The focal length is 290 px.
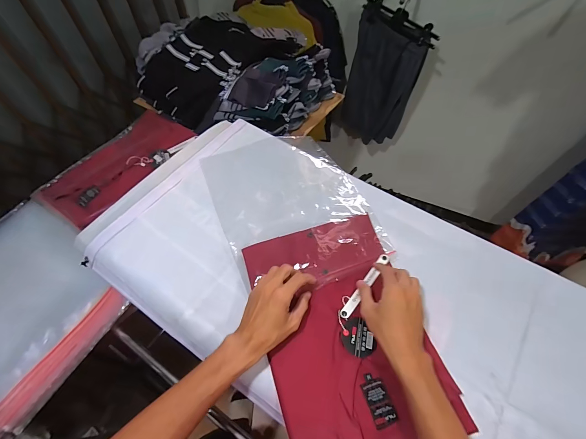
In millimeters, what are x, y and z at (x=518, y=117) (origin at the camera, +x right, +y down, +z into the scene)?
(1015, -458, 1316)

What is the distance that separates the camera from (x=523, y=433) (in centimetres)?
41.7

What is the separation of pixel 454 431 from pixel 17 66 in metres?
1.707

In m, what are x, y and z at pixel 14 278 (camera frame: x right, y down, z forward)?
(-0.571, 0.122, 0.591)

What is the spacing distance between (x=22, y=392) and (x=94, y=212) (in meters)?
0.364

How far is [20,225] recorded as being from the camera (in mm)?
642

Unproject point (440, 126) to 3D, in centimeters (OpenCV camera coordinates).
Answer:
(74.8, -46.9, 147.4)

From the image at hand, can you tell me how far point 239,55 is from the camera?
862 millimetres

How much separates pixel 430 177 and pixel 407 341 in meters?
1.434

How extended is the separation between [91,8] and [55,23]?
0.530ft

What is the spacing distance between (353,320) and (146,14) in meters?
1.717

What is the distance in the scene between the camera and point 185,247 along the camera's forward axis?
0.557 meters

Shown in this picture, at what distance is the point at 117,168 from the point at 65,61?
90.7cm

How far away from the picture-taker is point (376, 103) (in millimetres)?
1281

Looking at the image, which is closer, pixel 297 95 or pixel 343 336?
pixel 343 336

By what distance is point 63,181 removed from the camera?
0.720 m

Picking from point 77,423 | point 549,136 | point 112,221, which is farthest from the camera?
point 549,136

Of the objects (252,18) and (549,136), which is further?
(549,136)

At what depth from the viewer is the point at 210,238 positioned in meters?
0.570

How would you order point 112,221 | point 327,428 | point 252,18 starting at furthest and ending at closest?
point 252,18 → point 112,221 → point 327,428

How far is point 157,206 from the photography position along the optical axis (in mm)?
604

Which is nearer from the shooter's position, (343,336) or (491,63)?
(343,336)

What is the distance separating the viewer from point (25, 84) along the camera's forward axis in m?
1.163
